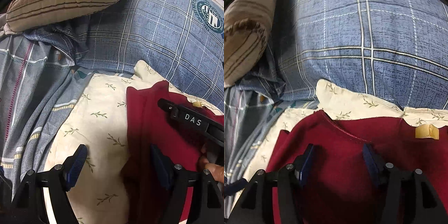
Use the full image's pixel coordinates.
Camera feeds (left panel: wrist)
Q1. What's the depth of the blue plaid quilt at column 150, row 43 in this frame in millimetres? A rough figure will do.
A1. 242 millimetres

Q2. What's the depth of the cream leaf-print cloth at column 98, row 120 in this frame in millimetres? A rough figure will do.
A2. 176 millimetres

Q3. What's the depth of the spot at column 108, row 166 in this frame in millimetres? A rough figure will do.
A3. 129 millimetres

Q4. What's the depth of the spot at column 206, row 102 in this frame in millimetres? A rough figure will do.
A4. 268 millimetres

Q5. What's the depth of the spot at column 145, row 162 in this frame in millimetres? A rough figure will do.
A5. 114 millimetres

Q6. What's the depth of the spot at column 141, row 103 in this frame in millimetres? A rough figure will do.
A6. 187 millimetres

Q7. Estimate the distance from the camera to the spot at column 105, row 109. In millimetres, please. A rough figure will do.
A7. 194 millimetres

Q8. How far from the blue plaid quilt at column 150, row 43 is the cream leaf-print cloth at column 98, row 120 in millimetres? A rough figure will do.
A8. 256 millimetres

